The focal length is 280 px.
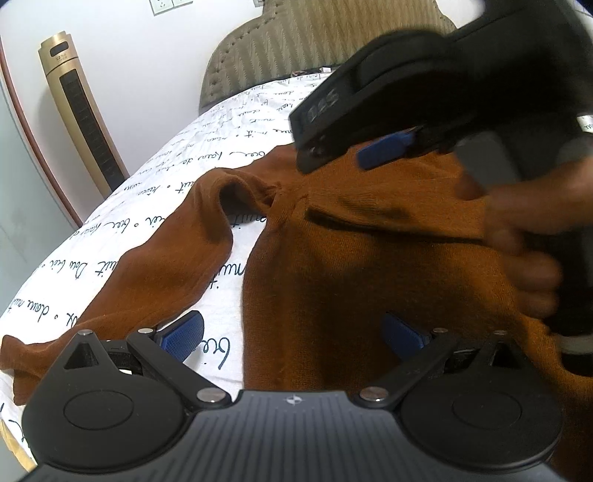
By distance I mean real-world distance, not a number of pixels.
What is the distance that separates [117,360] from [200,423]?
0.053 meters

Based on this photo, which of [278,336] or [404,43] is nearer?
[404,43]

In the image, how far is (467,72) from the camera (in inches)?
2.39

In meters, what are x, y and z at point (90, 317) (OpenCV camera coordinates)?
(-0.175, 0.061, 0.189)

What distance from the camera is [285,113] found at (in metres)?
0.470

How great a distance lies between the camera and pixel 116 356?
79 millimetres

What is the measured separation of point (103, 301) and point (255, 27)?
1229 mm

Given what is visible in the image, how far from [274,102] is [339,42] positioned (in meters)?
0.993

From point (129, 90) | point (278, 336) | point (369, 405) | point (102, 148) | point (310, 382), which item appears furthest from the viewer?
point (129, 90)

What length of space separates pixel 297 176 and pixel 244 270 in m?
0.135

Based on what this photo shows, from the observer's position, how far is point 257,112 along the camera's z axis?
1.607 ft

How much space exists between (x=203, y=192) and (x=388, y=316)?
0.177 meters

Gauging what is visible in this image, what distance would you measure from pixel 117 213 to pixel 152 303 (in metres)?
0.186

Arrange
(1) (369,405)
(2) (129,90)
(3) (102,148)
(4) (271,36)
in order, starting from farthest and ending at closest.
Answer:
(4) (271,36) → (2) (129,90) → (3) (102,148) → (1) (369,405)

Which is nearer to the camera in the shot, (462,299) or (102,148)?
(462,299)

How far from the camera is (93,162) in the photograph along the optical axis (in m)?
0.743

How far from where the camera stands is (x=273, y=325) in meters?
0.162

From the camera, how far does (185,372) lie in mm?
68

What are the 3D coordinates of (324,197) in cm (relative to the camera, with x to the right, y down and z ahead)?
(2.8, -4.3, 24.0)

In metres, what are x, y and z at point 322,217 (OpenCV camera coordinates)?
(0.024, -0.023, 0.224)

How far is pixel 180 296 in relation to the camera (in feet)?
0.657

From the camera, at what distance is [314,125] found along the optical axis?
0.341ft

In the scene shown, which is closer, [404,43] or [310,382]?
[404,43]
